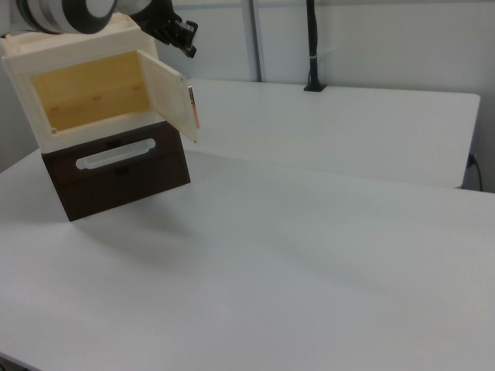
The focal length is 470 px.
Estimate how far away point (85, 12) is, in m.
0.66
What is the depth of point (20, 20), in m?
0.71
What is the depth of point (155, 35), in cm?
91.1
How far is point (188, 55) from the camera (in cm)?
94.8
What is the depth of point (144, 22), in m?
0.81
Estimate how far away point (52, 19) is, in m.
0.68
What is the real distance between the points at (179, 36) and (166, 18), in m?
0.07
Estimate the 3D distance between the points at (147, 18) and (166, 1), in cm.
4.5
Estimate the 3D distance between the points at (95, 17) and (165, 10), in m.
0.17
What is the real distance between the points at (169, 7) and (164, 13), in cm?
1.7
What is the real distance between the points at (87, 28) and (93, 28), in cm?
1.0
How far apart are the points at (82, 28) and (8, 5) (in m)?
0.12
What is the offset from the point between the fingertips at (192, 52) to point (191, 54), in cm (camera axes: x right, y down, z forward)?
0.0, 0.6, -1.1
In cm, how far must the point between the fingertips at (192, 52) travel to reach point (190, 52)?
1.5
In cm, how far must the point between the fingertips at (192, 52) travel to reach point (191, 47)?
2.7
